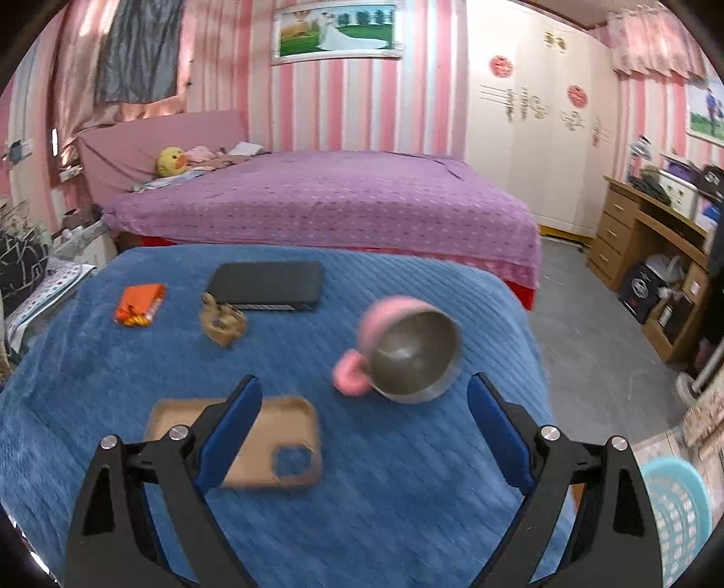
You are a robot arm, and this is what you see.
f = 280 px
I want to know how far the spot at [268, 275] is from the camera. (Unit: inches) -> About 13.2 in.
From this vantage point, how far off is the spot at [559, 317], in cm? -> About 111.3 cm.
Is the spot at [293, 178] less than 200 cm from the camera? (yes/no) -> Yes.
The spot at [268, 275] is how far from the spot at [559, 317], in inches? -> About 52.3 in.
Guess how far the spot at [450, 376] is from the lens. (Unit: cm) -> About 21.2 cm.
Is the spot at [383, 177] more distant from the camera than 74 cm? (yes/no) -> Yes.
